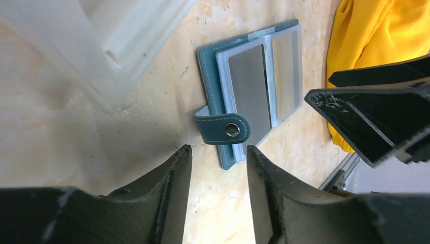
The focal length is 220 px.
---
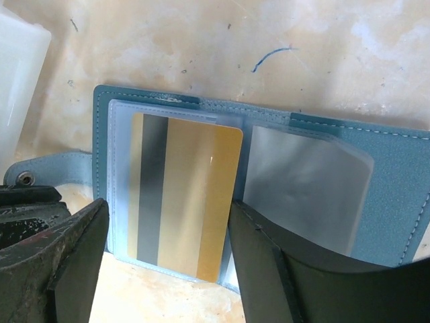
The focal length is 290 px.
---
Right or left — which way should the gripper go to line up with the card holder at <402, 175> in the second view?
right
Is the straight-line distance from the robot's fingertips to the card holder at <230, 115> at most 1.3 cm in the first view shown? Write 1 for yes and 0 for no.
0
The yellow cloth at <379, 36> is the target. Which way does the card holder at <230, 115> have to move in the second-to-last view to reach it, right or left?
right
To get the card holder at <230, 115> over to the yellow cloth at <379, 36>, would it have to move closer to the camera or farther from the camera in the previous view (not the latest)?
farther
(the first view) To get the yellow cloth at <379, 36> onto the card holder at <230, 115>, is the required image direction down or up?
down
